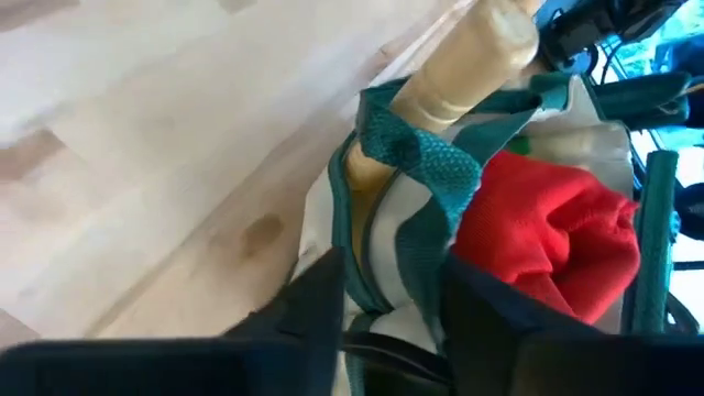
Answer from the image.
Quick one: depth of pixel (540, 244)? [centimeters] That's 12.7 centimeters.
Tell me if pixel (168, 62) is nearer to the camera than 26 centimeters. Yes.
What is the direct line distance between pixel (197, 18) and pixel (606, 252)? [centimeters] Around 25.5 centimeters.
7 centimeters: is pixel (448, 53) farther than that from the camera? Yes.
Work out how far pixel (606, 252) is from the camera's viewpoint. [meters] It's roughly 0.145 meters from the lens.
